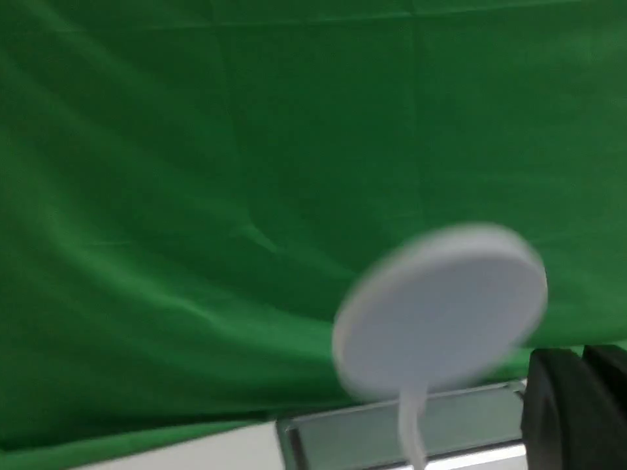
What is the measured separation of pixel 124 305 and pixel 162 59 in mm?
221

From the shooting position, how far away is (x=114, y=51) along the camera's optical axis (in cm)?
49.4

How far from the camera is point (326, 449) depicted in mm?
572

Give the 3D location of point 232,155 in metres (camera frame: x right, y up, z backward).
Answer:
(-0.071, 0.071, -0.531)

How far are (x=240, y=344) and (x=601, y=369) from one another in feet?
1.633

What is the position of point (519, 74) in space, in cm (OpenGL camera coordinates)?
(19.3, 15.1, -54.5)

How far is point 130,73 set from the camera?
0.500 meters

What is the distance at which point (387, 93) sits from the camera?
53.3 centimetres

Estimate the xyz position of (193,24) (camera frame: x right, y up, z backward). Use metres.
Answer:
(-0.097, 0.172, -0.493)

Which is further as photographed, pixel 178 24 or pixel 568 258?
pixel 568 258

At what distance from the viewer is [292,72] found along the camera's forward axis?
515 millimetres

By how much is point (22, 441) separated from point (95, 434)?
6.6 centimetres

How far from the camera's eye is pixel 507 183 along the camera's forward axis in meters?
0.582

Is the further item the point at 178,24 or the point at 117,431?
the point at 117,431

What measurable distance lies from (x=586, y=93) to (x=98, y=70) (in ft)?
1.465

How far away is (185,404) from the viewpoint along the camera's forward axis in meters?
0.597

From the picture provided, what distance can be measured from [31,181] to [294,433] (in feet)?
1.110

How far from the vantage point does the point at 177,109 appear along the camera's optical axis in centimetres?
51.1

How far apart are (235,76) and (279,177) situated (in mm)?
96

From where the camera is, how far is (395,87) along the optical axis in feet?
1.745
